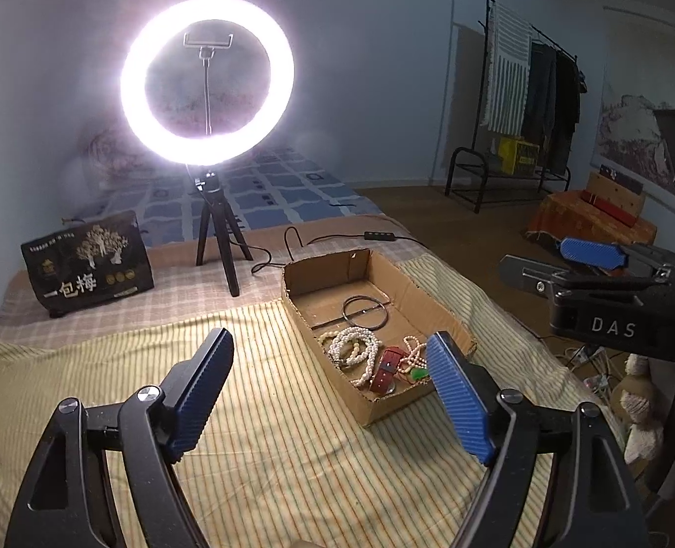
Of the watch at (385, 369) and the surface at (449, 222), the camera is closer to the watch at (385, 369).
Of the surface at (452, 358) and the pearls at (351, 344), the camera is closer to the surface at (452, 358).
Of the surface at (302, 216) and the surface at (537, 220), the camera is closer to the surface at (302, 216).
Of the surface at (439, 364) and the surface at (537, 101), the camera is closer to the surface at (439, 364).
